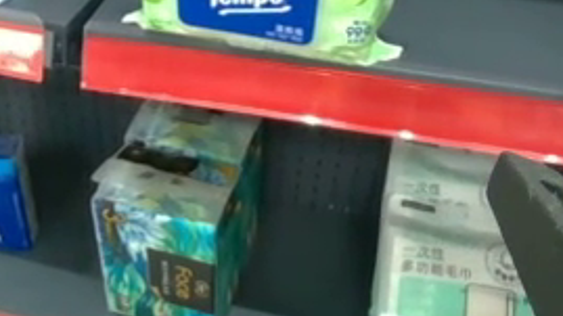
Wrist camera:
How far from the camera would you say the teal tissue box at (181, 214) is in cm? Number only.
64.9
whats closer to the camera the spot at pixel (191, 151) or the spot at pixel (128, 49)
spot at pixel (128, 49)
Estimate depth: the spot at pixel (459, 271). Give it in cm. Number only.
76.1
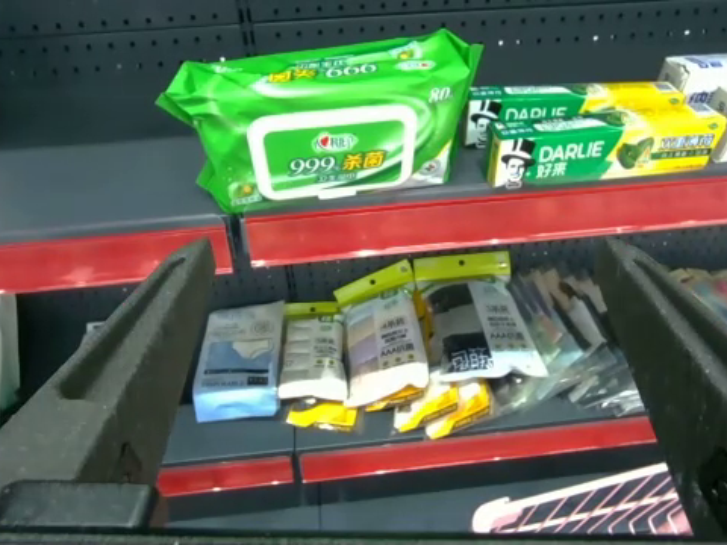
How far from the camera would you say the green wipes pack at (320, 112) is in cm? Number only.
31.7
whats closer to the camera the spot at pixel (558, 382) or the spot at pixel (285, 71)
spot at pixel (285, 71)
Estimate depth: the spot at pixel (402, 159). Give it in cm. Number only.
35.6
